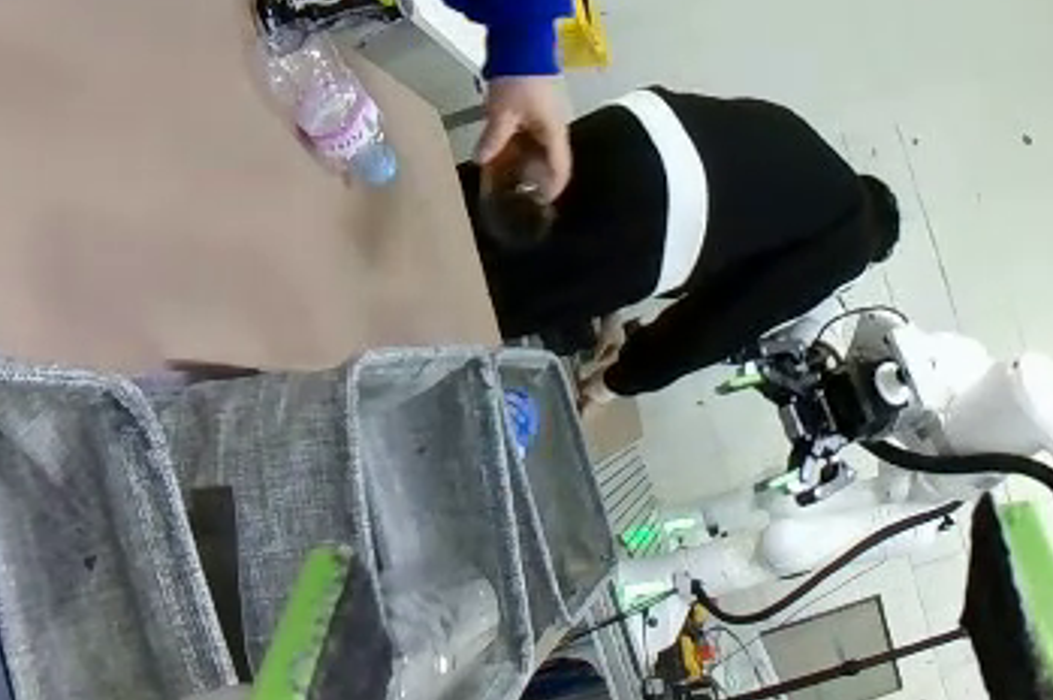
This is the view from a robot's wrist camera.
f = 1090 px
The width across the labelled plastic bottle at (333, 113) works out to 6.1 cm.
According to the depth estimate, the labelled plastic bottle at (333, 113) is 77.9 cm from the camera.
